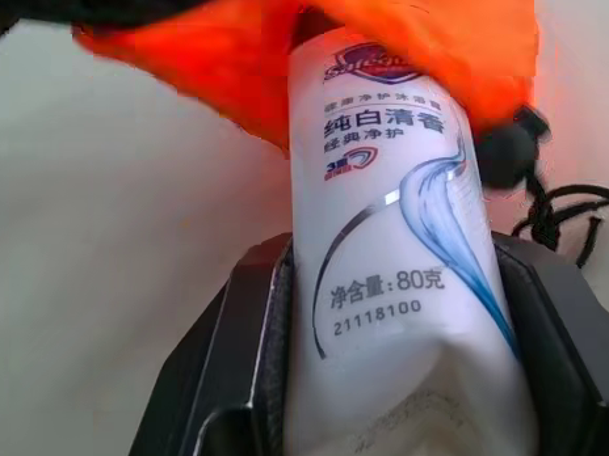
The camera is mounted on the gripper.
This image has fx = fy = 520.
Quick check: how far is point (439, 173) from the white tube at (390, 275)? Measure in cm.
2.1 cm

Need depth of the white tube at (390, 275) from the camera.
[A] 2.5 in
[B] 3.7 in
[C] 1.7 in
A

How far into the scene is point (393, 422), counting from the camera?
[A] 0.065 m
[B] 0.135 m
A

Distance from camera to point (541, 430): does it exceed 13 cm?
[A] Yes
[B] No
B

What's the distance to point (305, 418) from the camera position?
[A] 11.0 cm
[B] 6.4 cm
B

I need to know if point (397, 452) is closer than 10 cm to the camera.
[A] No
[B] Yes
B

